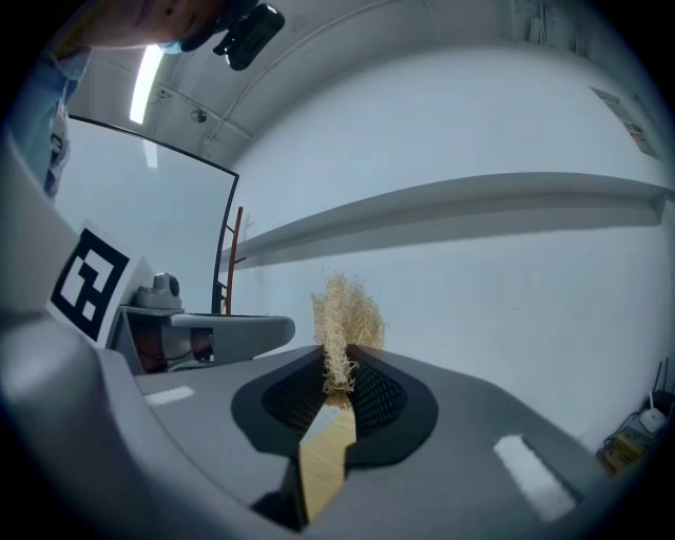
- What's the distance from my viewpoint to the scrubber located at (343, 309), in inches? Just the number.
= 4.7
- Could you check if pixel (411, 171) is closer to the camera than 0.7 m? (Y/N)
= Y
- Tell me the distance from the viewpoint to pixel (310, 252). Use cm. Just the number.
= 87.1
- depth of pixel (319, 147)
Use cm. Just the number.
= 80.1
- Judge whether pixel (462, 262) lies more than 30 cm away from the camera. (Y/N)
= Y
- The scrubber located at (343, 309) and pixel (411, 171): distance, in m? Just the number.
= 0.582
